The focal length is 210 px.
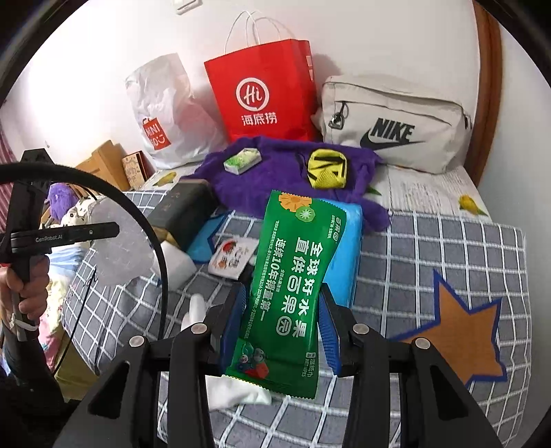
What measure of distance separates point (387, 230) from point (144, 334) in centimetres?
38.4

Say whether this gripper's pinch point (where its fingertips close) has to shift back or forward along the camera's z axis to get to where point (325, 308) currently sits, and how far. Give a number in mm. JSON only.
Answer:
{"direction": "back", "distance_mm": 32}

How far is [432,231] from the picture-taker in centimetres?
25.6

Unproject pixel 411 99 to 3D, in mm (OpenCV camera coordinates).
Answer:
(273, -280, 312)

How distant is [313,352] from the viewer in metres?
0.097

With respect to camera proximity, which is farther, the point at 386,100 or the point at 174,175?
the point at 174,175

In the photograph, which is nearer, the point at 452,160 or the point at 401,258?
the point at 401,258

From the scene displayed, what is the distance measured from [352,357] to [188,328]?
2.56 inches

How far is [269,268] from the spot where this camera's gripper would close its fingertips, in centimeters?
2.3

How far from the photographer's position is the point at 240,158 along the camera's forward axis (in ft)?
1.478

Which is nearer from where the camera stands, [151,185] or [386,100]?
[386,100]

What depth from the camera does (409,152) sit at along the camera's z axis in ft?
1.171

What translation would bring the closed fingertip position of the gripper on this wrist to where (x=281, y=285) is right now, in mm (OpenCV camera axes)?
(-1, -9, -18)

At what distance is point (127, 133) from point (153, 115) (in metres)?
0.509

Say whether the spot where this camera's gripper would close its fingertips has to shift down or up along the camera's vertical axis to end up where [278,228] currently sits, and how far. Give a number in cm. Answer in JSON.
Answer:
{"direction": "up", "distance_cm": 4.0}

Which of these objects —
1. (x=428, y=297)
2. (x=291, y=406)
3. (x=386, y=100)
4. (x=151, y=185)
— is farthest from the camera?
(x=151, y=185)

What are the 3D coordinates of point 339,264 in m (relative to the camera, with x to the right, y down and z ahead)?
(0.057, 0.029, 0.199)

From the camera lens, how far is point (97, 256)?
0.187 meters

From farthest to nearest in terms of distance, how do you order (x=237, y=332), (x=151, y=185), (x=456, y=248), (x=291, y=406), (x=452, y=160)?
(x=151, y=185) > (x=452, y=160) > (x=456, y=248) > (x=291, y=406) > (x=237, y=332)

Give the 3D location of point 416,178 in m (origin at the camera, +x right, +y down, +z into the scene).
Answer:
(0.279, -0.115, 0.360)

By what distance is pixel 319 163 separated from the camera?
0.387m

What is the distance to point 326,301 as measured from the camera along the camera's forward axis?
99mm

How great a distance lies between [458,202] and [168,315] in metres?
0.530

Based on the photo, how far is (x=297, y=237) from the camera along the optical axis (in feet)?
0.406

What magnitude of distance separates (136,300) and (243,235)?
21.0 centimetres

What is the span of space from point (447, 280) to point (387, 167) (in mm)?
272

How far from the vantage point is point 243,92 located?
40.7 cm
